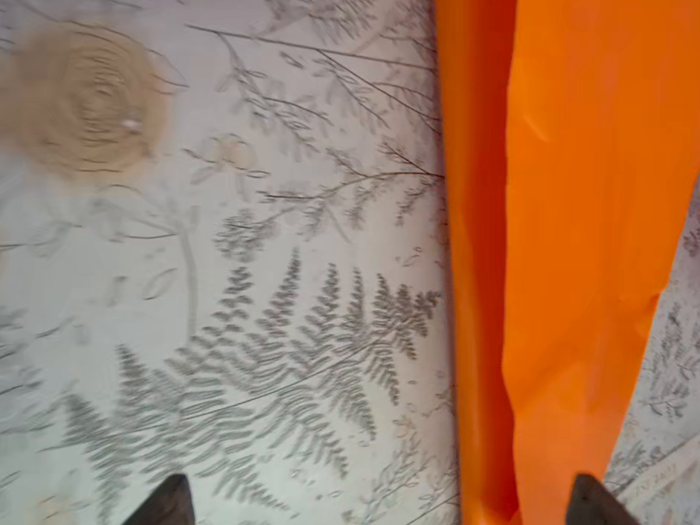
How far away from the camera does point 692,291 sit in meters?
0.403

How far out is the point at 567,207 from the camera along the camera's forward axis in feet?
0.680

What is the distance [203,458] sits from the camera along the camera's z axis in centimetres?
19.5

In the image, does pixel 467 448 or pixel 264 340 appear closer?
pixel 264 340

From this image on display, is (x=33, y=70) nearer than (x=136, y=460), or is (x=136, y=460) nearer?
(x=33, y=70)

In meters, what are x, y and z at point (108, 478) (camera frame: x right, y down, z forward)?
(-0.079, 0.066, 0.178)

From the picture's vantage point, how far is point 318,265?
0.206m

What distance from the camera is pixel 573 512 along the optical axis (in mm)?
91

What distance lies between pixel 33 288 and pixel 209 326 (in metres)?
0.055

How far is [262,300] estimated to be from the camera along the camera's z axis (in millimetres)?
196

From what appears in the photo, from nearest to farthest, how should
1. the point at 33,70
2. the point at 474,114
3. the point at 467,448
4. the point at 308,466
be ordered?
the point at 33,70
the point at 474,114
the point at 308,466
the point at 467,448

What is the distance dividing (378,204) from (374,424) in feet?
0.315

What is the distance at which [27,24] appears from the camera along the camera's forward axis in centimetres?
14.1

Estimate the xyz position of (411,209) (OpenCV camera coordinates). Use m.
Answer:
(0.029, -0.023, 0.226)

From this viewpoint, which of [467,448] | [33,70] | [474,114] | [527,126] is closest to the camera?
[33,70]

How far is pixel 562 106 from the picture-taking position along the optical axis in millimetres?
187

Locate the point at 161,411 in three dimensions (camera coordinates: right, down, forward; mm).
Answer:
(-64, 47, 184)

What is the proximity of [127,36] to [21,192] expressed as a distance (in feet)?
0.174

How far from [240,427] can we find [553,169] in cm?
15.5

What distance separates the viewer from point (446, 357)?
0.841 ft

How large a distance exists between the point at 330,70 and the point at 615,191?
0.505ft

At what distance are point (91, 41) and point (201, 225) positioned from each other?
0.063 m
